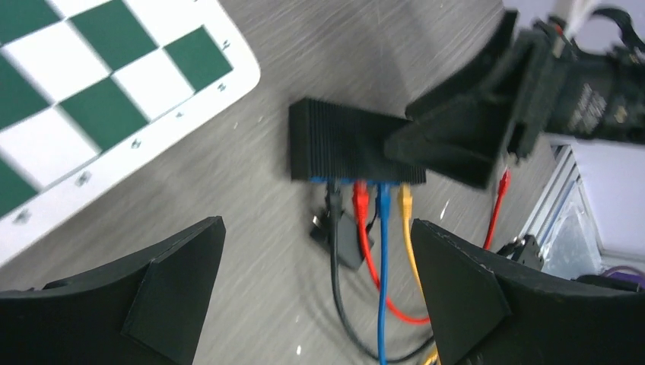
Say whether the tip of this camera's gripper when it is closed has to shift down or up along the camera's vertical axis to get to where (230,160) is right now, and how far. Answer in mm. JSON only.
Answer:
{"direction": "up", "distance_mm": 36}

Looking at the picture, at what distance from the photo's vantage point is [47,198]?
0.635 feet

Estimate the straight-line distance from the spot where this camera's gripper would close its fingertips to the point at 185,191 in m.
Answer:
0.13

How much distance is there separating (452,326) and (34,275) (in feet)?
0.75

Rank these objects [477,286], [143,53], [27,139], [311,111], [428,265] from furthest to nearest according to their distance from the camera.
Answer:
[311,111] → [143,53] → [27,139] → [428,265] → [477,286]

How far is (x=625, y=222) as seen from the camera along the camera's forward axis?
62.1 cm

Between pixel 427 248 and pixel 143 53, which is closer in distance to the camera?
pixel 427 248

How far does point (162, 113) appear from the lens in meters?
0.23

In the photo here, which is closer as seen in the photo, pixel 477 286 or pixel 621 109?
pixel 477 286

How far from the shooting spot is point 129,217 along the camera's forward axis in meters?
0.22

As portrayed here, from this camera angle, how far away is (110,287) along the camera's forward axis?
71 mm

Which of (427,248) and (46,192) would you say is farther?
(46,192)

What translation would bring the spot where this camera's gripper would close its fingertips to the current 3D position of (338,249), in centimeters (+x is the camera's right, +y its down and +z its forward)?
(1.7, 3.9, 13.5)

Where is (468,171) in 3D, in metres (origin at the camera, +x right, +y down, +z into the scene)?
(0.104, -0.008, 0.232)

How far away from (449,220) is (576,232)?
378 mm

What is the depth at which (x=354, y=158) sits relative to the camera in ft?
0.92

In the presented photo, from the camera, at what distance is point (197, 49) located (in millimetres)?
238

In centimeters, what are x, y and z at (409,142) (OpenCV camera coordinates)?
(6.5, -3.0, 24.5)

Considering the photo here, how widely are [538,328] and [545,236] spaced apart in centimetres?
59.0

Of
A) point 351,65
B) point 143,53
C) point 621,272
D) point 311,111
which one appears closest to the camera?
point 143,53

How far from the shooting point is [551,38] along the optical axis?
0.17 m

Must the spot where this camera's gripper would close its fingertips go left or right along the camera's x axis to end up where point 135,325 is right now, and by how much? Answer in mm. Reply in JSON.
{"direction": "left", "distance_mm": 42}

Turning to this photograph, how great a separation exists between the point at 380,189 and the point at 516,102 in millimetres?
139

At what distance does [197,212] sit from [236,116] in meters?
0.08

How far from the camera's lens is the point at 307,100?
0.858 ft

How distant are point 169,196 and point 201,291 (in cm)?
13.2

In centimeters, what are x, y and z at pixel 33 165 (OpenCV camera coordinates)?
(-16.8, -1.0, 19.0)
